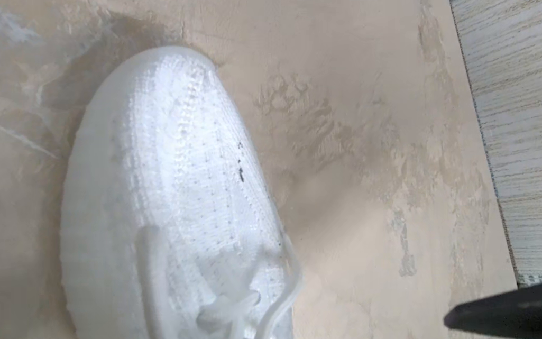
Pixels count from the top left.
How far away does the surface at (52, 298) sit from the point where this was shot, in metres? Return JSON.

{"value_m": 0.116}

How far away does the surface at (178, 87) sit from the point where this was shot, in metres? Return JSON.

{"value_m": 0.133}

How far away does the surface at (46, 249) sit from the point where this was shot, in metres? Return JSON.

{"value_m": 0.118}

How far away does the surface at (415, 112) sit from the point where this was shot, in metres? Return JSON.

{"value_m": 0.368}

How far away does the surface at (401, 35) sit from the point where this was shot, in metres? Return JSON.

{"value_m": 0.372}

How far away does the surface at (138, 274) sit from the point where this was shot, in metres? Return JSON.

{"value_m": 0.104}

